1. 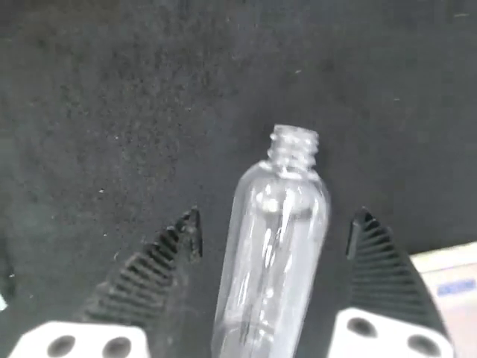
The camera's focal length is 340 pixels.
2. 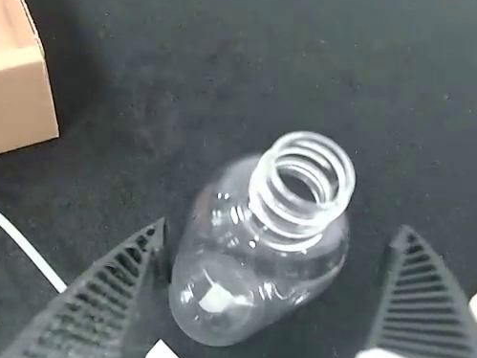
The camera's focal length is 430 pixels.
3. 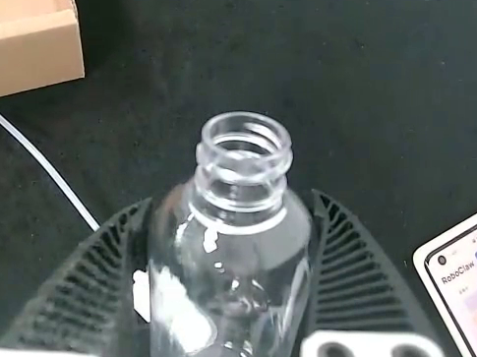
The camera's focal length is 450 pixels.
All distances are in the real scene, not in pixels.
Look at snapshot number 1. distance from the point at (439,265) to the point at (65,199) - 185 mm
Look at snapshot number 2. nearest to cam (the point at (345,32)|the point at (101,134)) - the point at (101,134)
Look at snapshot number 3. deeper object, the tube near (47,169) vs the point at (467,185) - the point at (467,185)
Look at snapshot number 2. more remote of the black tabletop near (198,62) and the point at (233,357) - the black tabletop near (198,62)
